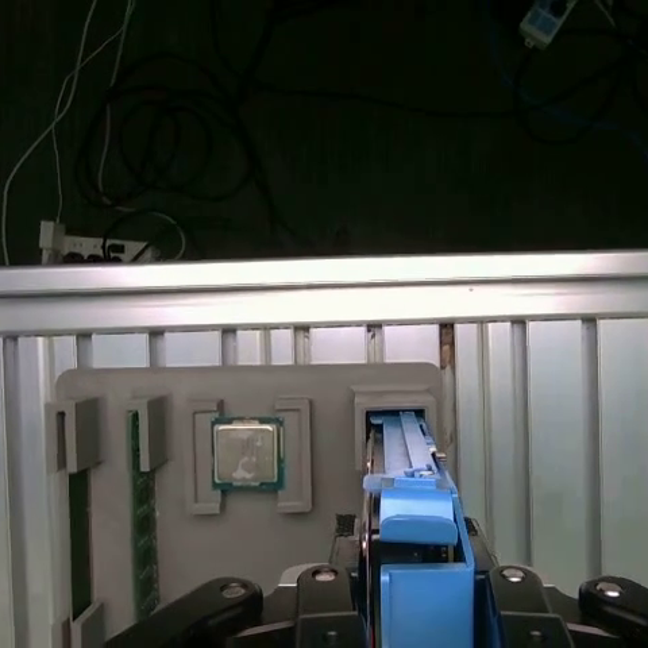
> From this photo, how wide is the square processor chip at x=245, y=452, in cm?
It's about 3.6 centimeters across.
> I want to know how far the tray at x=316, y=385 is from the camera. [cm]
It's roughly 28.6 centimeters from the lens.
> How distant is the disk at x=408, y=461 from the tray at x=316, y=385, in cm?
~12.2 centimeters
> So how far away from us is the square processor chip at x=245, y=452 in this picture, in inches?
I'd say 10.7 inches.
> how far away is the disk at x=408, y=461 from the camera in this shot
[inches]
Somewhere near 6.8 inches.
